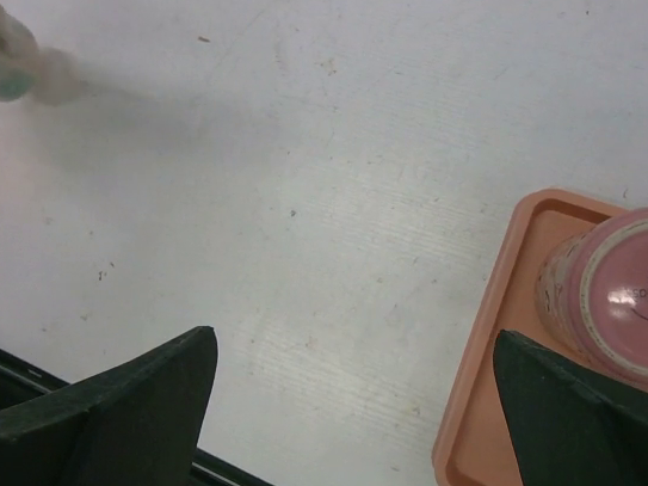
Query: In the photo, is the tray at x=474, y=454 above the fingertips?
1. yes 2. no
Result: 2
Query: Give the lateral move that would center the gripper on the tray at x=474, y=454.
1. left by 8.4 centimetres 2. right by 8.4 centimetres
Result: 2
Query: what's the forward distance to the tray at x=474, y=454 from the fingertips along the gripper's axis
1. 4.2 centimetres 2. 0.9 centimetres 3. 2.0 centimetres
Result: 1
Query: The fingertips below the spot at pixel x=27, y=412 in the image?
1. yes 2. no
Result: 2
